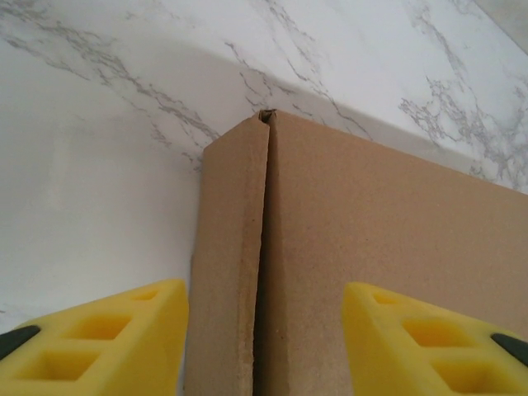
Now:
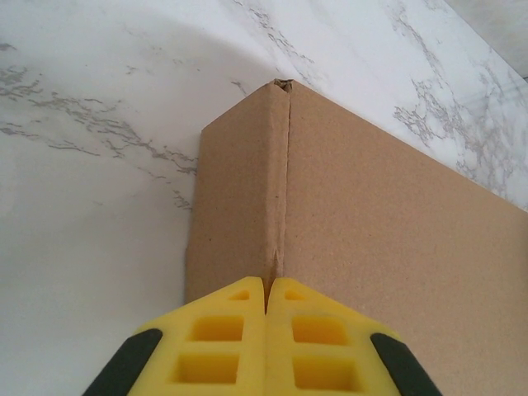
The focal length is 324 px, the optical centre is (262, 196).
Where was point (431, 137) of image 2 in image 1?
[442, 136]
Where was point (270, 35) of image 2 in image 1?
[272, 9]
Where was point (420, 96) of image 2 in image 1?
[434, 94]
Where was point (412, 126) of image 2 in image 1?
[420, 121]
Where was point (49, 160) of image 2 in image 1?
[45, 74]
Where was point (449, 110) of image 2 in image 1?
[468, 114]
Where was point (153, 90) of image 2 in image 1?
[147, 36]
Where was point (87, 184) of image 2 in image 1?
[74, 100]
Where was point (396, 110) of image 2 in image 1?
[403, 102]
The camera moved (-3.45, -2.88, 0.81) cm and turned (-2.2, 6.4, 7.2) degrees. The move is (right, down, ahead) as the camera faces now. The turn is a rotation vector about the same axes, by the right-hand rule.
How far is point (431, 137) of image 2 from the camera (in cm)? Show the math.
Same point in image 1: (442, 136)
Lens distortion: small
With the camera's turn undone = (442, 136) rotated by (2.2, -6.4, -7.2) degrees = (390, 108)
Shift in x = 390 - 431 = -41 px
Pixels from centre = 390 - 262 = 128 px
Depth = (focal length × move right - pixels from centre × move ahead) / shift = (324 × (-3.45) - 128 × 0.81) / (-41) = (-1117.8 - 103.68) / (-41) = -1221.48 / (-41) = 29.8 cm
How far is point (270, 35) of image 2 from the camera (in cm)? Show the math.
Same point in image 1: (272, 9)
Lens distortion: small
With the camera's turn undone = (272, 9) rotated by (2.2, -6.4, -7.2) degrees = (211, -7)
Shift in x = 211 - 270 = -59 px
Pixels from centre = 211 - 262 = -51 px
Depth = (focal length × move right - pixels from centre × move ahead) / shift = (324 × (-3.45) - (-51) × 0.81) / (-59) = (-1117.8 - (-41.31)) / (-59) = -1076.49 / (-59) = 18.2 cm
